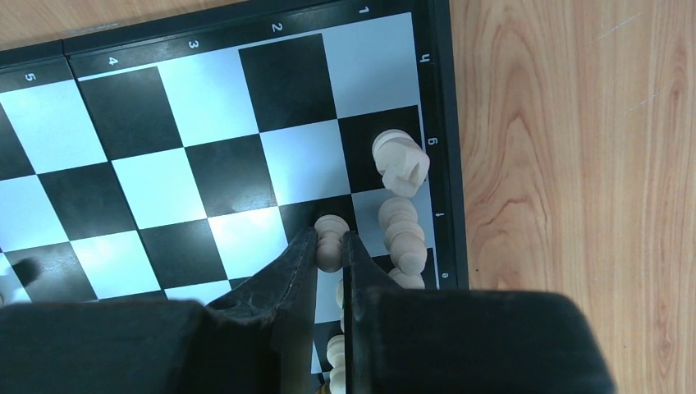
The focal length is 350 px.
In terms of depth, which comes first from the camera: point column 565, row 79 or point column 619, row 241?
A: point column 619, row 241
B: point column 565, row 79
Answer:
B
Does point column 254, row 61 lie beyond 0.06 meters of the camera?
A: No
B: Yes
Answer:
B
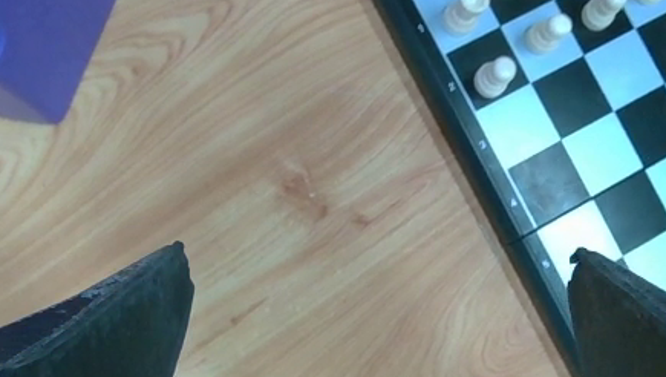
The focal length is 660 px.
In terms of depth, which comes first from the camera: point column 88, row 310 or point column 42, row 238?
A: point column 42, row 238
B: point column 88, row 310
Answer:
B
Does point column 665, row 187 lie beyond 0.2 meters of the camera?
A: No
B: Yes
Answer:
B
